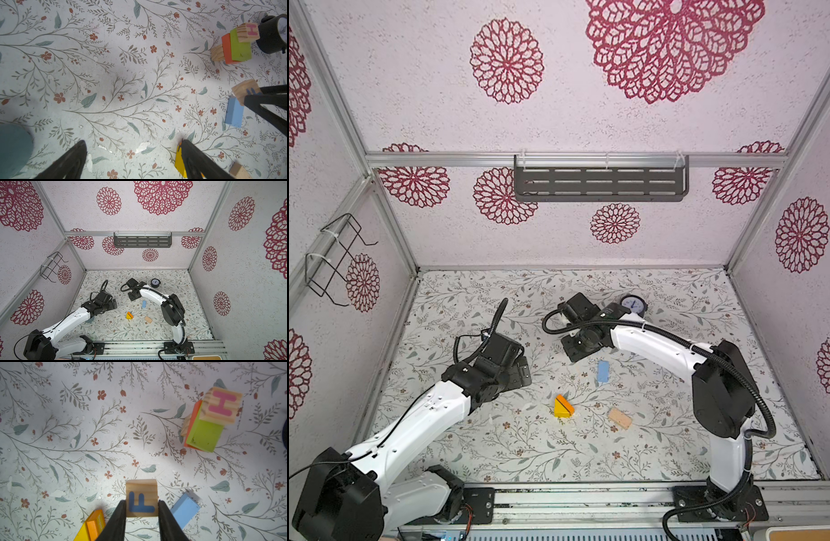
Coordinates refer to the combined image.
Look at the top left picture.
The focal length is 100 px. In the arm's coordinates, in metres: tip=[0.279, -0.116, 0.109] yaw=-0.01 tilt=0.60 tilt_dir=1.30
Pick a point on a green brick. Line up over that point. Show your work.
Green brick: at (240, 49)
Where the gripper would land: (124, 122)
Offset right in the image ~ 0.217 m
Offset up in the image ~ 0.131 m
Image right, in the arm's axes = (cos(yaw), sin(yaw)) = (cos(-0.01), sin(-0.01)) = (1.000, -0.010)
Image up, in the arm's axes = (-sin(yaw), cos(yaw)) = (0.010, 1.000)
Move = offset right * image right + offset up * image up = 0.217 * (1.000, -0.010) + 0.131 * (0.010, 1.000) = (0.218, 0.129) m
Goal = tip + move = (0.279, -0.116) + (0.218, 0.129) = (0.497, 0.013) m
Length of the move = sqrt(0.218**2 + 0.129**2) = 0.253 m
Already lined up (within 0.02 m)? 0.253 >= 0.02, so no
